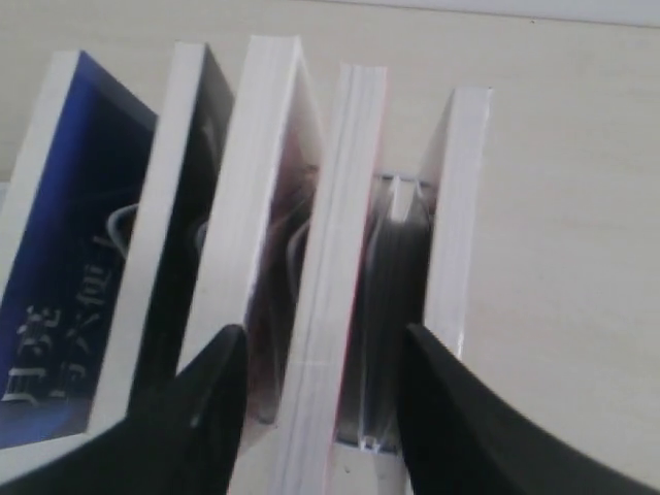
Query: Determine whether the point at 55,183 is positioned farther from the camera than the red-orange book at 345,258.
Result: yep
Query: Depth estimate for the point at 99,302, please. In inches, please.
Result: 8.5 inches
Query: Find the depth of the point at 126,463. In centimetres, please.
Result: 6.5 centimetres
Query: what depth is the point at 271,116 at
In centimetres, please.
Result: 17.3 centimetres
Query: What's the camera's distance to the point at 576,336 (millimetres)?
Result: 336 millimetres
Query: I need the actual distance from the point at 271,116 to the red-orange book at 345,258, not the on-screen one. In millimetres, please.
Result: 56 millimetres
